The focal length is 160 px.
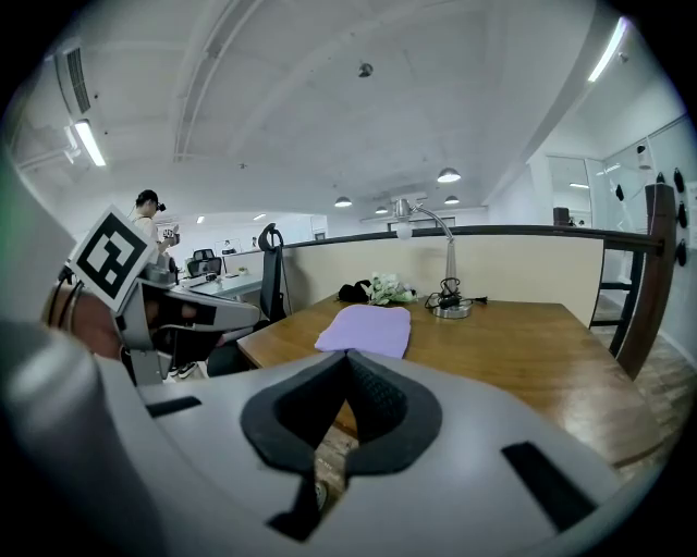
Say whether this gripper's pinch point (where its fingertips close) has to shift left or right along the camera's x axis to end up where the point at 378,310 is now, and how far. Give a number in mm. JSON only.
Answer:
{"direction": "right", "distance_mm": 103}

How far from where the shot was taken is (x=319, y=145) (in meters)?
3.24

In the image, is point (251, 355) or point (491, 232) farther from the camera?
point (491, 232)

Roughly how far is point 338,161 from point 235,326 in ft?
15.65

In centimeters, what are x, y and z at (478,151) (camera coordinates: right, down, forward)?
(300.4, -274.4, 266.4)

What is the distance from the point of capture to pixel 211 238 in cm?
365.1

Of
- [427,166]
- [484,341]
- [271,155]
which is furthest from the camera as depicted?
[427,166]

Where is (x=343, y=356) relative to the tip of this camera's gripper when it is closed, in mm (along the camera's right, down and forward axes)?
(4, 2, -8)

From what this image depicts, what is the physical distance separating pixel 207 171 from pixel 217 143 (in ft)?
2.18

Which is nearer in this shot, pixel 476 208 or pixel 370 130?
pixel 370 130

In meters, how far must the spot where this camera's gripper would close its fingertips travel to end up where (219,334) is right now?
0.13

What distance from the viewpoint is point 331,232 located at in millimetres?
6313

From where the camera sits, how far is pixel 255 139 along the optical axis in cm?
262.0

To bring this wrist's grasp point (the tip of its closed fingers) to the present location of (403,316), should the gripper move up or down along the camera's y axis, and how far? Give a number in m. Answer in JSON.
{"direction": "down", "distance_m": 0.080}

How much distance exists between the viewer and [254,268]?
1595mm

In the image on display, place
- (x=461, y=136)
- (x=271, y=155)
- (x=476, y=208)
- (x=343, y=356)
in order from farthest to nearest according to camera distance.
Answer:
(x=476, y=208) > (x=271, y=155) > (x=461, y=136) > (x=343, y=356)

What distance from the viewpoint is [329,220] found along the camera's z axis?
6123 mm

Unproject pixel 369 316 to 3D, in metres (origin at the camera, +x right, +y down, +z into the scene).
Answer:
(0.066, 0.138, 0.487)

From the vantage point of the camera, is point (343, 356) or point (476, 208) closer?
point (343, 356)

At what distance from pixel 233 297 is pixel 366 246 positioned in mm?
1077

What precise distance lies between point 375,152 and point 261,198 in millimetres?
3147

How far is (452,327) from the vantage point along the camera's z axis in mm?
407

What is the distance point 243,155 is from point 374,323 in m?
4.40

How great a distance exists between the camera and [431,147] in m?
3.08

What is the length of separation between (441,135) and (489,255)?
12.811 feet

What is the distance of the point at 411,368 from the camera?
78mm

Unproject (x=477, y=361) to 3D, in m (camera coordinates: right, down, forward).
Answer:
(0.273, 0.192, 0.266)
